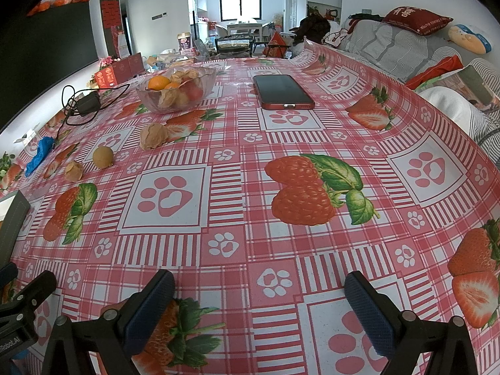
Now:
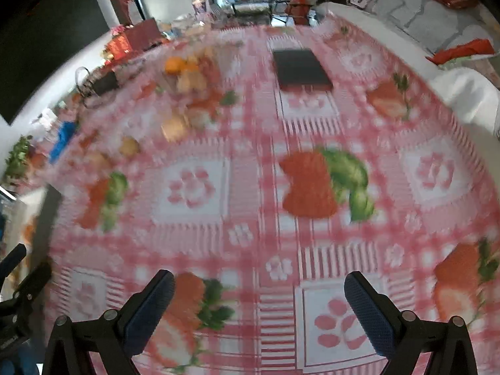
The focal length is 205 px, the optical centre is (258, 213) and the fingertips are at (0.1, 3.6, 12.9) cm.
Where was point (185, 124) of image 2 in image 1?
[164, 138]
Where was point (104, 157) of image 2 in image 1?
[78, 169]
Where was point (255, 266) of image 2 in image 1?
[244, 280]
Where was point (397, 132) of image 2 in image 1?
[382, 140]
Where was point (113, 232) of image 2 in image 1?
[75, 244]
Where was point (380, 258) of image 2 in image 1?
[391, 260]
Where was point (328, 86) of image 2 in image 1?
[310, 104]
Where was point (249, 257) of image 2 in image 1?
[235, 268]
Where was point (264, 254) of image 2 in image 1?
[254, 264]
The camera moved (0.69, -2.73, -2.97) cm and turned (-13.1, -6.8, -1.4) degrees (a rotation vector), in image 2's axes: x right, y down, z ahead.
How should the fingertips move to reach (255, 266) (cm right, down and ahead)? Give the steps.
In image 1: (244, 280)
Lens distortion: small
With the camera's turn undone = (244, 280) rotated by (13.1, 6.8, 1.4) degrees = (268, 231)
Parallax in y = 231 - 266 = -35 px
Pixels from centre = 231 - 213 = 18 px
Depth = (focal length * move down - pixels from centre * move ahead) / parallax = (205 * (-2.73) - 18 * (-2.97)) / (-35) = (-559.65 - (-53.46)) / (-35) = -506.19 / (-35) = 14.5 cm
Right of the camera ≈ -0.2 cm
Down from the camera ≈ 3.9 cm
Offset = (right, down, depth) - fingertips = (-0.2, 3.9, 14.5) - (0.1, 3.6, 12.9) = (-0.3, 0.3, 1.6) cm
Would closing now pinch that exact spot? maybe
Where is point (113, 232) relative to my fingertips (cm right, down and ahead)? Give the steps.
In image 1: (75, 244)
Lens distortion: too large to triangulate
Depth by eye ≈ 17.3 cm
Right of the camera ≈ -15.1 cm
Down from the camera ≈ 2.0 cm
Offset = (right, down, depth) - fingertips = (-15.1, 2.0, 17.3) - (0.1, 3.6, 12.9) = (-15.2, -1.6, 4.4) cm
Would closing now pinch that exact spot? no
